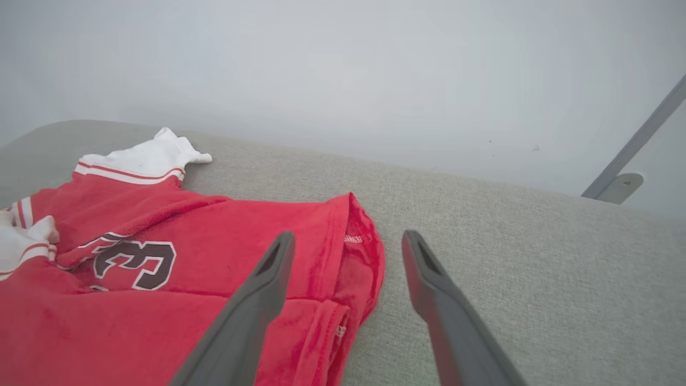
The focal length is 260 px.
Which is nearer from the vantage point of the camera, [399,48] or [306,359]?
[306,359]

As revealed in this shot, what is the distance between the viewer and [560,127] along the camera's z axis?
0.379 meters

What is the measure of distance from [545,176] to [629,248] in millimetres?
227

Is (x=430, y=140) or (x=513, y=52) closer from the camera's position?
(x=513, y=52)

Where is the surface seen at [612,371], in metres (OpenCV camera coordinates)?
(0.187, 0.125, 0.171)

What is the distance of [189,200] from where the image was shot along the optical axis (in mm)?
247

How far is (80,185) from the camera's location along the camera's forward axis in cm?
29.3

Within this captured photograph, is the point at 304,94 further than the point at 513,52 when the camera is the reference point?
Yes

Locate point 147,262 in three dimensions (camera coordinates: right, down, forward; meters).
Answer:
(-0.172, 0.062, 0.229)

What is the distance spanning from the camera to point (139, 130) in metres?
0.420

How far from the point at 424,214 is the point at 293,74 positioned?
1.047 feet

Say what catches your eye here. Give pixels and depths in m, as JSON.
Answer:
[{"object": "grey metal bracket", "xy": [621, 184], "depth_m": 0.412}, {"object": "pale wall", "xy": [343, 64], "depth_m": 0.402}]

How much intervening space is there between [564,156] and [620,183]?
110 millimetres

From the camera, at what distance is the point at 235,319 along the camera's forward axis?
6.9 centimetres

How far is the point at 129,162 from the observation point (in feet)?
1.074

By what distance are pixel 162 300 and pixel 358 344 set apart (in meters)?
0.144

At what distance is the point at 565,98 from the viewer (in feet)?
1.149

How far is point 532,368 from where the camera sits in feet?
0.571
